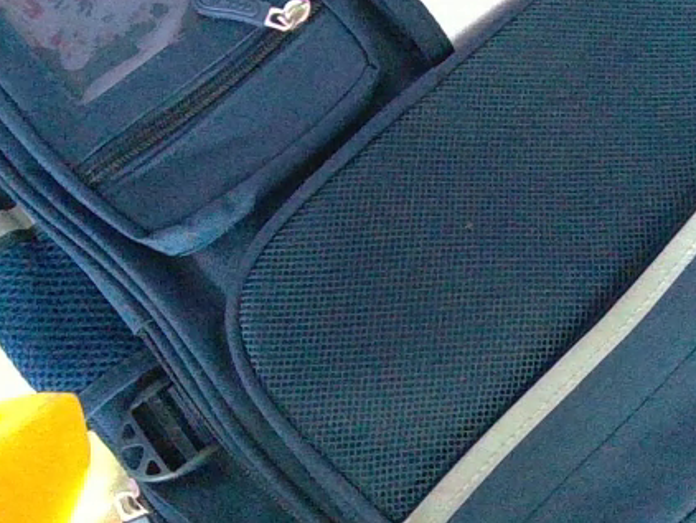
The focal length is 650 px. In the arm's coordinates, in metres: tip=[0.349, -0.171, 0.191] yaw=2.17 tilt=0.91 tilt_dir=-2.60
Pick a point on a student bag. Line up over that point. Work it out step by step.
Student bag: at (533, 220)
Where the gripper would land: (382, 422)
Error right in the picture ≈ 0.048 m
Error up in the picture ≈ 0.063 m
Picture right, in the arm's axes = (cos(yaw), sin(yaw)) = (cos(2.17), sin(2.17)) = (-0.564, 0.826)
Picture up, in the arm's axes = (-sin(yaw), cos(yaw)) = (-0.826, -0.564)
Move = error right · picture right + error up · picture up = 0.048 · (-0.564, 0.826) + 0.063 · (-0.826, -0.564) = (-0.079, 0.004) m
Goal = tip + move = (0.349, -0.171) + (-0.079, 0.004) = (0.270, -0.167) m
Length of the move = √((-0.079)² + 0.004²) = 0.079 m
Lined up already (within 0.02 m)? 0.079 ≥ 0.02, so no
